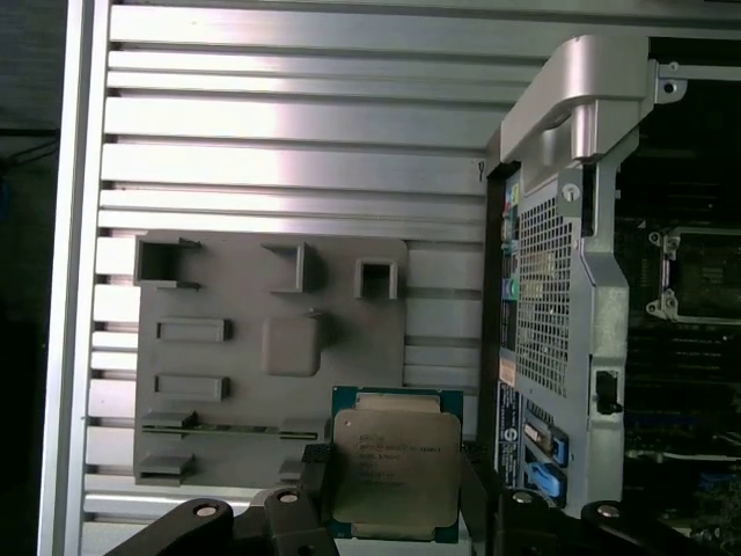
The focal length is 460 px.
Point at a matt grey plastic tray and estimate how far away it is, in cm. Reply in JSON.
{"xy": [220, 381], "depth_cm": 36.3}
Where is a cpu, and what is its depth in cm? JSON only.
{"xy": [394, 473], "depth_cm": 15.2}
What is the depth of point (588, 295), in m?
0.216
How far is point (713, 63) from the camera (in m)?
0.214
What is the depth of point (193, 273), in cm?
37.8
